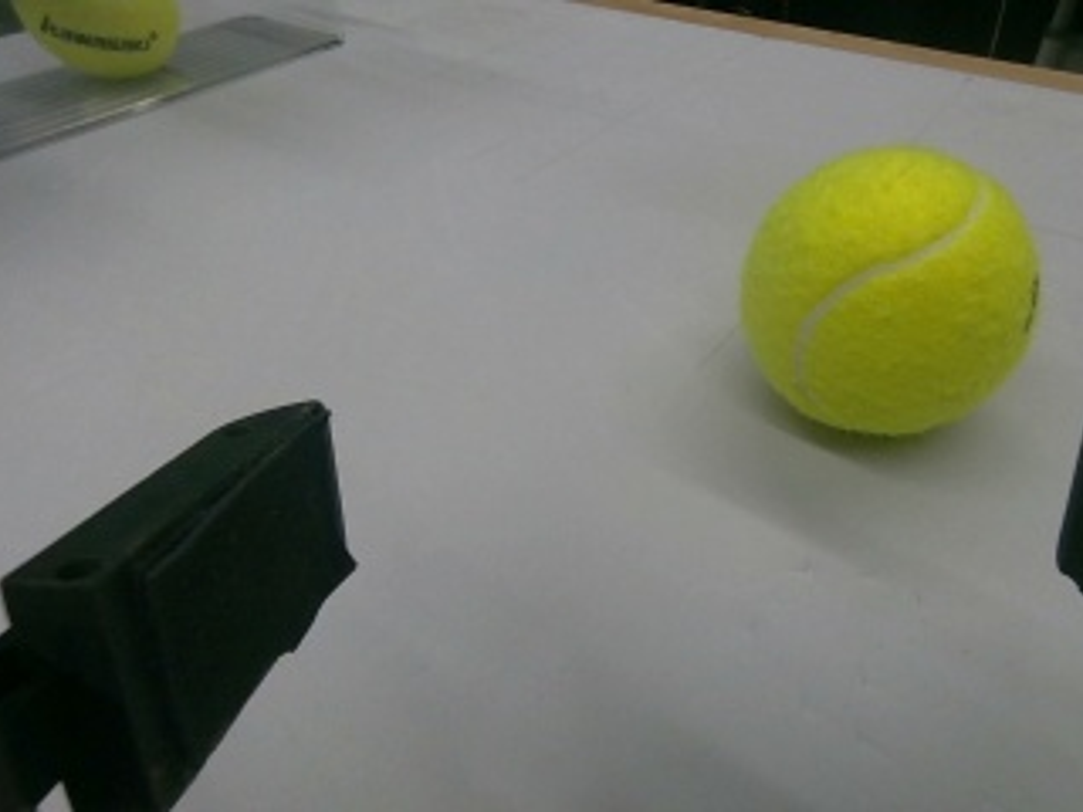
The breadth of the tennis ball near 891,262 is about 6.0cm.
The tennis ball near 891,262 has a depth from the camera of 14.2cm.
